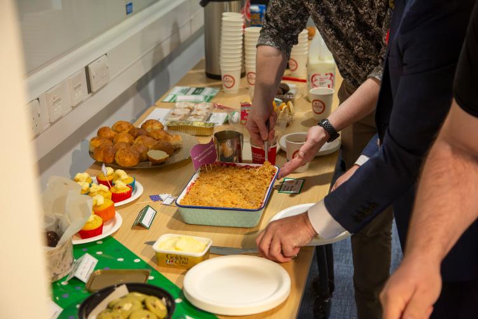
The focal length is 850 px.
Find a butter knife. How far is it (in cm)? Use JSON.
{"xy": [231, 250], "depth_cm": 201.5}
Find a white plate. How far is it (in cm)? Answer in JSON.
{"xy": [237, 285], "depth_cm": 189.5}
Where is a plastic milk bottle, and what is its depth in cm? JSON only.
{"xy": [320, 65], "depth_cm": 302.7}
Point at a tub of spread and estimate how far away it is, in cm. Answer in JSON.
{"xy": [181, 250], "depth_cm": 196.8}
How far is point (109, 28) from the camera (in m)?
2.960
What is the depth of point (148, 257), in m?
2.030
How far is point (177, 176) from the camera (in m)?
2.448
